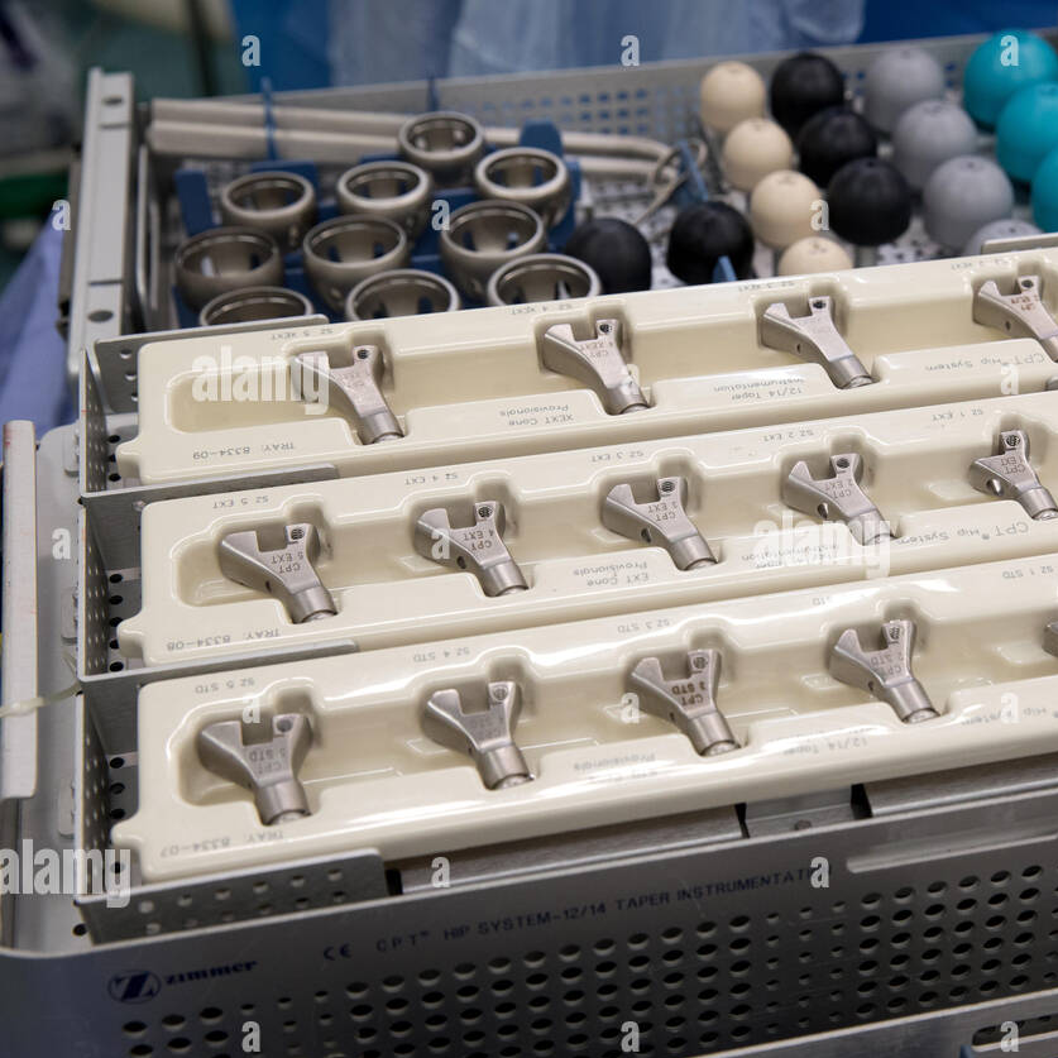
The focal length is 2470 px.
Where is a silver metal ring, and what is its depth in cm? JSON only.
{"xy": [541, 279], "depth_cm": 86.2}
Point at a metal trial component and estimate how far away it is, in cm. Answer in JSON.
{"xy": [400, 295], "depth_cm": 85.5}
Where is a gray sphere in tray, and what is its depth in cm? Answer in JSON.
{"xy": [965, 200], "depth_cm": 92.6}
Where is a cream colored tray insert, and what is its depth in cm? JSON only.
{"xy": [755, 699], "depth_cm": 70.1}
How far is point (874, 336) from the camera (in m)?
0.794
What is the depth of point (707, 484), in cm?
72.9
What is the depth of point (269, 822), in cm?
65.9
